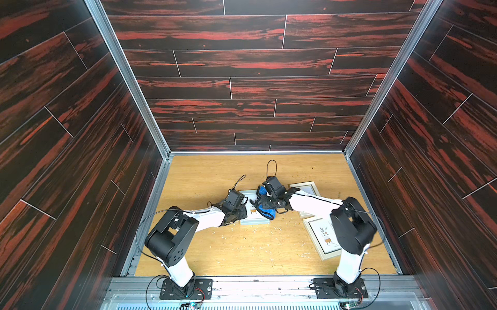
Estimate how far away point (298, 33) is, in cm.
74.1
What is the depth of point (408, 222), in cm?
79.0
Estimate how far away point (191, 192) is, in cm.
104.7
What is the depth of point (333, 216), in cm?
50.1
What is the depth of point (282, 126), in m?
1.092
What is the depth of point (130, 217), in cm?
90.1
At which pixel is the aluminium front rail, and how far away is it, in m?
(122, 293), 0.743 m
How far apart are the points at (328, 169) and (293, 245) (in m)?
0.531
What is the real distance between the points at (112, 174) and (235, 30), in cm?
75.2
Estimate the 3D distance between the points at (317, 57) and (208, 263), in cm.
100.1
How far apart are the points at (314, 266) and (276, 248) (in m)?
0.171
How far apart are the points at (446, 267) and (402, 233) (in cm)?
18.9
